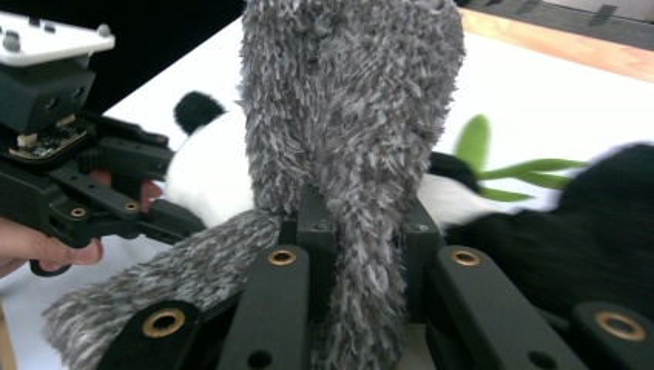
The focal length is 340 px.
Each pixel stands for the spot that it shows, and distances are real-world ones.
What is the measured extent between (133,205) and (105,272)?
0.578 ft

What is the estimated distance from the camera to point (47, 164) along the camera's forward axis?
0.17 meters

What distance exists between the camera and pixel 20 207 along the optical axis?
0.525 ft

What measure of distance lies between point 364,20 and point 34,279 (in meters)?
0.39

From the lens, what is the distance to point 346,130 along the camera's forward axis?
86mm

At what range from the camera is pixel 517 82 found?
304 millimetres

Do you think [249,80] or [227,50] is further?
[227,50]

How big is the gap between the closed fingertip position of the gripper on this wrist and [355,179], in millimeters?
32

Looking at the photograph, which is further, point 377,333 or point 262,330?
point 377,333

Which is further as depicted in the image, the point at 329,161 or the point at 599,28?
the point at 599,28

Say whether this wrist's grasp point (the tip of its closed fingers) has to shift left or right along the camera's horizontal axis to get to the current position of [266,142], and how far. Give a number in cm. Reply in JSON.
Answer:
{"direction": "left", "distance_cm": 2.7}

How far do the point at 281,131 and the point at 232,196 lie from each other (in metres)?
0.07

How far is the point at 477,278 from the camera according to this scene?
65 mm

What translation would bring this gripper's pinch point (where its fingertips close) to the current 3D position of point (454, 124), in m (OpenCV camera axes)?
(0.104, -0.060, 0.182)

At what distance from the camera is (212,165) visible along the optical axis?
0.17m

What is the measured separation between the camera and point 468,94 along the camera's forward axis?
30.9 centimetres

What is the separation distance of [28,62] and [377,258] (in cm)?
17.0

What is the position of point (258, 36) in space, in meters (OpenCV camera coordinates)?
(-0.019, -0.042, 0.094)

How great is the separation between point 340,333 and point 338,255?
0.02 m

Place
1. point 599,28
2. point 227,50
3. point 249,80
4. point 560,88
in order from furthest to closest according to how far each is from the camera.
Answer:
1. point 599,28
2. point 227,50
3. point 560,88
4. point 249,80

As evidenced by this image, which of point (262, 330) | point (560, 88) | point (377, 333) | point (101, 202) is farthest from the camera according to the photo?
point (560, 88)

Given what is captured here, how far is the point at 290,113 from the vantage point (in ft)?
0.32

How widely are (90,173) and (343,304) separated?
0.20 meters

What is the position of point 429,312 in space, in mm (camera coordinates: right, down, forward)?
(23, 29, 75)

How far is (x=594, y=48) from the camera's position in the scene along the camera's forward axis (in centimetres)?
32.8

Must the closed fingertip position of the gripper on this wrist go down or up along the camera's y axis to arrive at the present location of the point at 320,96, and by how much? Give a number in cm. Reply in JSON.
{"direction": "up", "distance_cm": 3.1}

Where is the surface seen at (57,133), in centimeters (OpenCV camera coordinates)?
(-14.7, -2.8, 18.2)
